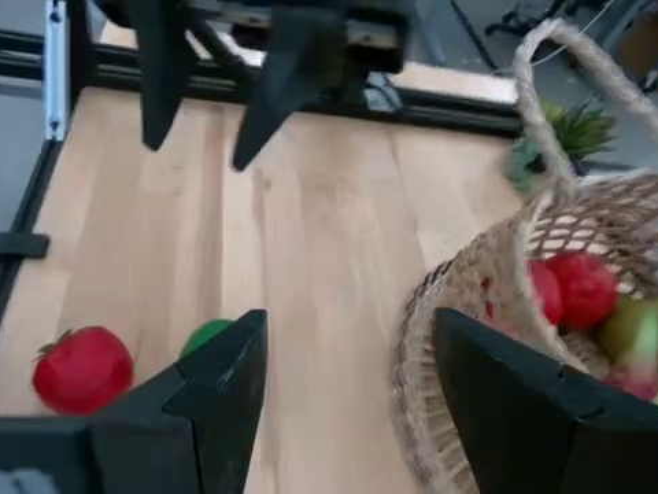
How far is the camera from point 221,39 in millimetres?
544

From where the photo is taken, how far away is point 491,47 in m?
2.949

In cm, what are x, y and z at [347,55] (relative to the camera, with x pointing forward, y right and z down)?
(22.8, 0.9, -9.8)

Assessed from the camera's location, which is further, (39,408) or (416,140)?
(416,140)

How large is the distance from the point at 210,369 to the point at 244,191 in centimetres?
46.1

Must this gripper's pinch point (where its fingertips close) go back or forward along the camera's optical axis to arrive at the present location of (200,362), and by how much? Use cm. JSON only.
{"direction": "back", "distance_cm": 3.6}

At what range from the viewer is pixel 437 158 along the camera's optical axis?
2.138 feet

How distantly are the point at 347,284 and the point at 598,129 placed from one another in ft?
1.395

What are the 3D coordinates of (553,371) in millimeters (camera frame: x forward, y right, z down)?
(72, 36, 20)

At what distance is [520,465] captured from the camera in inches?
2.80

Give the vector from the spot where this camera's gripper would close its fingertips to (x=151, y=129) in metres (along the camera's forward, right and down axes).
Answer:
(0.110, -0.095, -0.079)

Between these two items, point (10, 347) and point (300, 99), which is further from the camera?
point (10, 347)

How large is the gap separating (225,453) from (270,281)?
384 mm

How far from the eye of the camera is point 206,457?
0.202 ft

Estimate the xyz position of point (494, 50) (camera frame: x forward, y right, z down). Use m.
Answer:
(2.945, 1.075, -1.286)

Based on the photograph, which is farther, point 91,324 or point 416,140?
point 416,140

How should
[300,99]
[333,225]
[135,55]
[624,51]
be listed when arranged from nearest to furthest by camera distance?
[300,99] < [333,225] < [135,55] < [624,51]

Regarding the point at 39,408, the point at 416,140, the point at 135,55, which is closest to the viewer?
the point at 39,408

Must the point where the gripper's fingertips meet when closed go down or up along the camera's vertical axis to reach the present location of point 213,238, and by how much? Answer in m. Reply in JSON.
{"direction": "up", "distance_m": 0.029}

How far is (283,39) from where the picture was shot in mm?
206

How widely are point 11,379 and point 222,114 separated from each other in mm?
395

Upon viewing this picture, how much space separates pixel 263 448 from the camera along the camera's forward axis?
0.355 meters

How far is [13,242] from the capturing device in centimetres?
39.2

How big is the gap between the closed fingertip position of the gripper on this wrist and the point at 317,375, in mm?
312

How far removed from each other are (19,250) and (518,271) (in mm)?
416

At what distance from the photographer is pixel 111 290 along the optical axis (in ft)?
1.314

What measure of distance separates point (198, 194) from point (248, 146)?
0.979 feet
